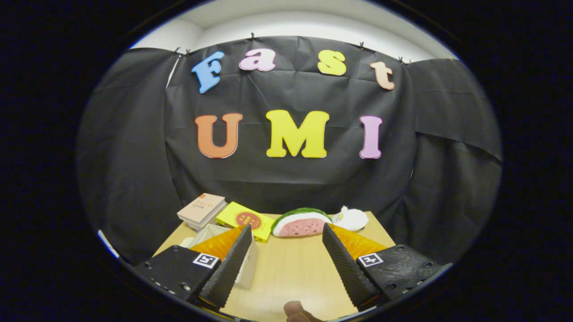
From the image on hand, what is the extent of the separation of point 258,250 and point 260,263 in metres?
0.073

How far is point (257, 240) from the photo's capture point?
0.562 m

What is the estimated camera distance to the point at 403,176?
82.3cm

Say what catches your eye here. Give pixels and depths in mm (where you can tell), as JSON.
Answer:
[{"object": "white plush", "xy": [351, 218], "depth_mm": 606}, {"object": "small wooden table", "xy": [291, 273]}, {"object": "watermelon-slice toy", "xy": [301, 222], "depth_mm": 595}]

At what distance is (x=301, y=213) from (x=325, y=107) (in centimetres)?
65.7

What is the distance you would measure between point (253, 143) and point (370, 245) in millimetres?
789

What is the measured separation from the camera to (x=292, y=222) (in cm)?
59.2

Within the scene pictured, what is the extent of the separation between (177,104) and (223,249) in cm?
110.7

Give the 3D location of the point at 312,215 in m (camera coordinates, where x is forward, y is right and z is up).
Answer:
(0.613, 0.097, -0.263)

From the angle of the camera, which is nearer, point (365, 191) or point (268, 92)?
point (268, 92)

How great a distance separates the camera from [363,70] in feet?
2.147

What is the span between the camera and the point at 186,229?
0.538 m

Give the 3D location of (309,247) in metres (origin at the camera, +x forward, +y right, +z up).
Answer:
(0.534, 0.081, -0.423)

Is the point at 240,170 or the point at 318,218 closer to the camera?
the point at 318,218

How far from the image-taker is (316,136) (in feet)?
2.586

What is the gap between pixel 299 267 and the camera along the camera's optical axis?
1.359 ft

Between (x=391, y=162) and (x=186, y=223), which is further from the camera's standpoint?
(x=391, y=162)

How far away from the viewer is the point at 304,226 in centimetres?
59.6
